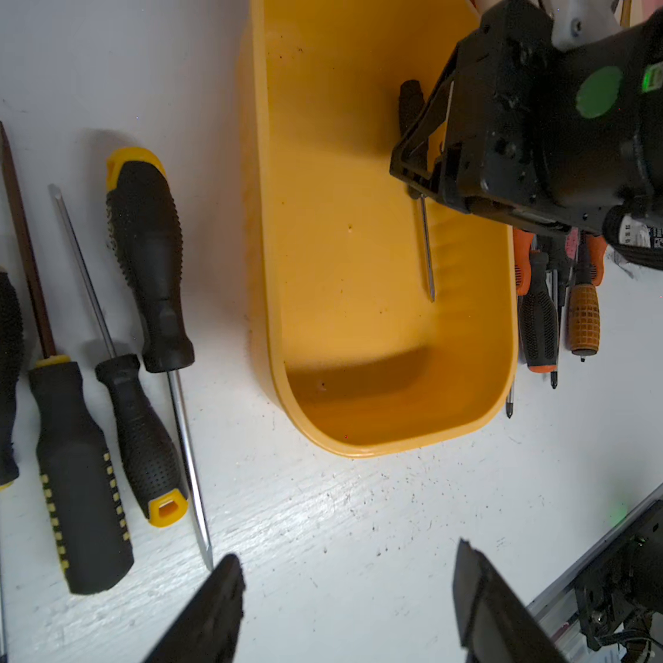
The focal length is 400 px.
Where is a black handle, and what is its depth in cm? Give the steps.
Pixel: (151, 463)
Edge pixels: (116, 357), (171, 524)
Apparent size = √((171 − 116)² + (524 − 357)²) = 176 px
True size ≈ 7.5 cm
Depth = focal length × true size / apparent size = 400 × 7.5 / 176 = 17.0 cm
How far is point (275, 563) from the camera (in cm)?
22.8
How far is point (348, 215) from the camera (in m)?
0.26
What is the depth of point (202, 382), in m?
0.21
